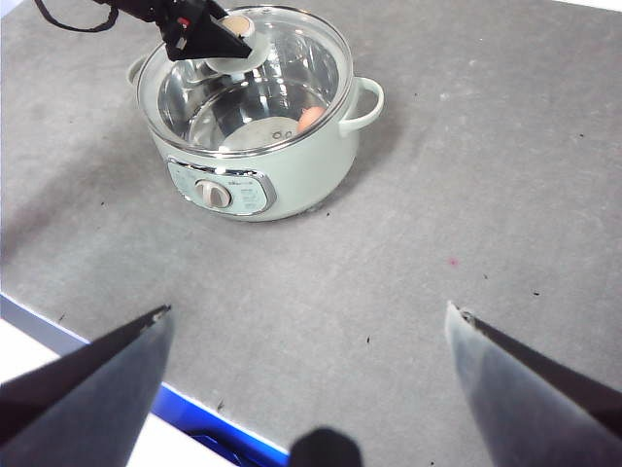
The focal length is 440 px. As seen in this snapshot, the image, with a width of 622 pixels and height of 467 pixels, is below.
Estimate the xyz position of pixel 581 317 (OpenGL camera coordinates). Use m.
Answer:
(0.265, -0.086, -0.444)

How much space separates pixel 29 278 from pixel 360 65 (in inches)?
20.93

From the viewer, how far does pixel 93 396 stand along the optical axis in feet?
0.288

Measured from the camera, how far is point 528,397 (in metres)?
0.094

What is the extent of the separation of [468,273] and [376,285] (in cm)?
10.1

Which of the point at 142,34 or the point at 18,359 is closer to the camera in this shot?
the point at 18,359

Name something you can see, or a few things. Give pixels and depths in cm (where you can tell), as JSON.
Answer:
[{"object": "blue strip", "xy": [214, 427]}, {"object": "lid", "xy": [262, 69]}, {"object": "pot", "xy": [293, 180], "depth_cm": 46.4}, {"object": "egg", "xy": [311, 120]}]

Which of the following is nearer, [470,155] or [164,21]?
[164,21]

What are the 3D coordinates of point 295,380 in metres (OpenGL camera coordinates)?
(-0.023, -0.149, -0.439)

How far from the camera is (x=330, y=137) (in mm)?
457

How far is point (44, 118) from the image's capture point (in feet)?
2.195

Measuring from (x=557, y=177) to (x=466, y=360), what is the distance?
1.617ft

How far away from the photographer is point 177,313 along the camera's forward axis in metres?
0.488

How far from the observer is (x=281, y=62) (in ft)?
1.773

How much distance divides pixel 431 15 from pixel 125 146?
1.701 feet

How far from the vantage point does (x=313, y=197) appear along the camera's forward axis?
1.654ft

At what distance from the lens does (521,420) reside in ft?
0.317

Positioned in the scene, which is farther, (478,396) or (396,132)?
(396,132)
